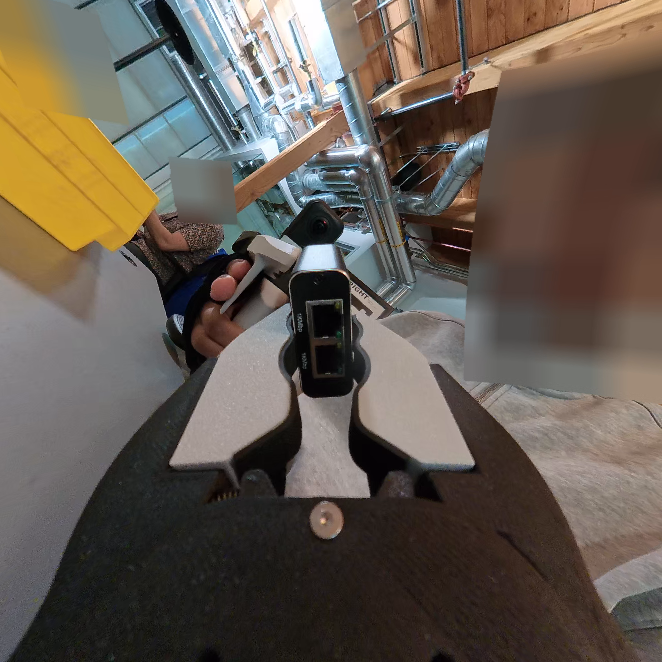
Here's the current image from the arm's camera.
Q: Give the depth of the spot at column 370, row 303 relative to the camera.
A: Roughly 101.6 cm.
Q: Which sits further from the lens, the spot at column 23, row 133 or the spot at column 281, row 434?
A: The spot at column 23, row 133 sits farther back.
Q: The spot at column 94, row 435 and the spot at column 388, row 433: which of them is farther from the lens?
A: That's the spot at column 94, row 435.
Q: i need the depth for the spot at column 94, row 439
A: Close to 13.2 cm.
